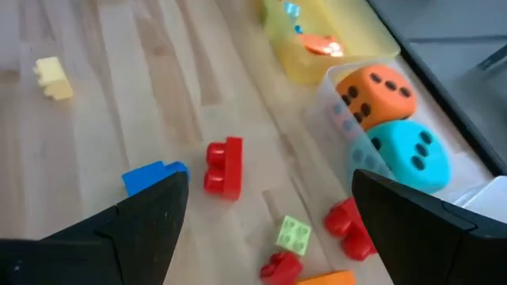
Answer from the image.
Taking the top-left corner as the origin, which would have the minimum y pixel coordinate, the green block at (295, 233) or the blue block at (148, 174)? Answer: the blue block
If this photo were flipped top to bottom, would the blue block at (148, 174) appear to the left or right of the green block at (295, 233)? Answer: left
If the goal is to get the blue block at (148, 174) farther from the photo's vertical midline, should I tap its left or right side? Answer: right
If objects in the photo were listed from top to bottom, which of the green block at (295, 233) or the blue block at (148, 174) would come earlier? Answer: the blue block
